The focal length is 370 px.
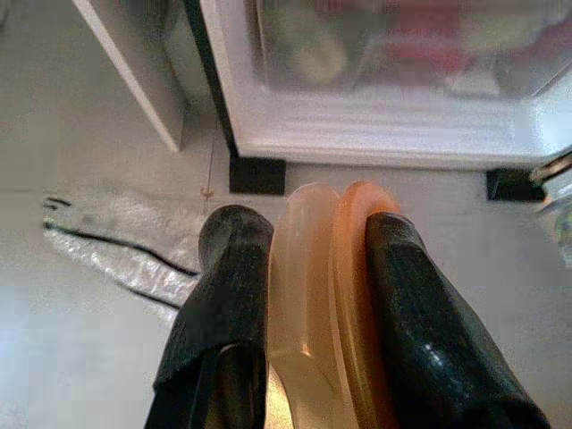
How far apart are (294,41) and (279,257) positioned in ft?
1.99

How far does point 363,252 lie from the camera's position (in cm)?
7.7

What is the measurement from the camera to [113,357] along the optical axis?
663mm

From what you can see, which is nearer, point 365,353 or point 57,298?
point 365,353

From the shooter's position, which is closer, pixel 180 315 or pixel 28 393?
pixel 180 315

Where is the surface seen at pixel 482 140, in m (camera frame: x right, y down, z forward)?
(0.390, -0.146, 0.730)

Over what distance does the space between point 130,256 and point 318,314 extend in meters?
0.65

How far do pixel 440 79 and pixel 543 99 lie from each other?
211mm

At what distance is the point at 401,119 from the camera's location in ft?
2.42

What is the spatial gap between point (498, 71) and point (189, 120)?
24.95 inches

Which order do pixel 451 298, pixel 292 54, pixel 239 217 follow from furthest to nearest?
1. pixel 292 54
2. pixel 239 217
3. pixel 451 298

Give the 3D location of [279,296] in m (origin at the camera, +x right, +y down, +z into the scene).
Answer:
(-0.002, 0.017, 0.074)

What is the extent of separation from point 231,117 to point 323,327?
0.58 meters

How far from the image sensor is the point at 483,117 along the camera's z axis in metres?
0.74

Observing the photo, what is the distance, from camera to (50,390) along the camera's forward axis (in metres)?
0.65

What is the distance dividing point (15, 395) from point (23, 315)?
5.51 inches

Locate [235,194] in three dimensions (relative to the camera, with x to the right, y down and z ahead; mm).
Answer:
(-114, -39, 763)

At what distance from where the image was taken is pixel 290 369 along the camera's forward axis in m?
0.07

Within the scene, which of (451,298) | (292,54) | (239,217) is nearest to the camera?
(451,298)

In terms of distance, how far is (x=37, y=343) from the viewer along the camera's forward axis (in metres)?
0.67

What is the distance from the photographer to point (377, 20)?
563mm

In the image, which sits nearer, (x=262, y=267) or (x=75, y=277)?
(x=262, y=267)

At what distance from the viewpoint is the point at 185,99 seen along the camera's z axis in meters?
0.77
